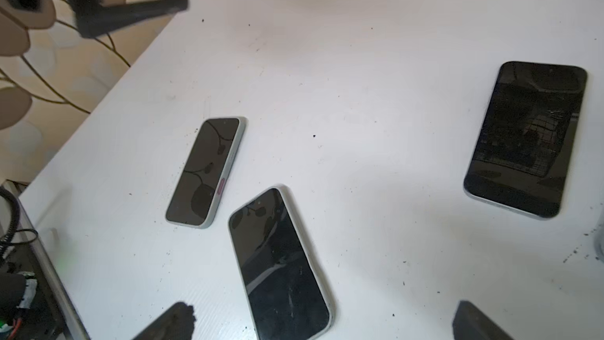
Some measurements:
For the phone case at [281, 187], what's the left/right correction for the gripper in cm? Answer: left: 4.4
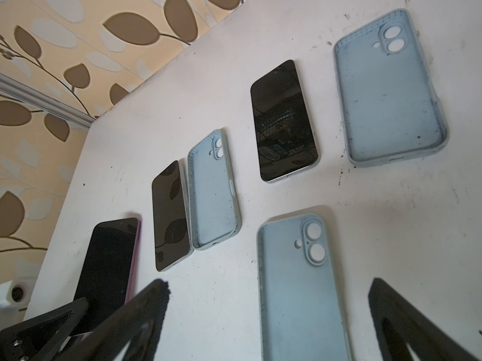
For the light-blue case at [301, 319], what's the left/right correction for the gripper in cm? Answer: right: 3.0
